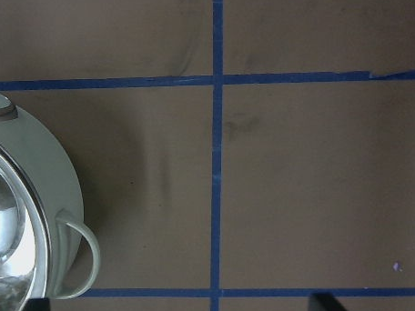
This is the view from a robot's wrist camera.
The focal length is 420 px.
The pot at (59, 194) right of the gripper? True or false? False.
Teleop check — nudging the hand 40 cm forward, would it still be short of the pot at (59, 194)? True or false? False.
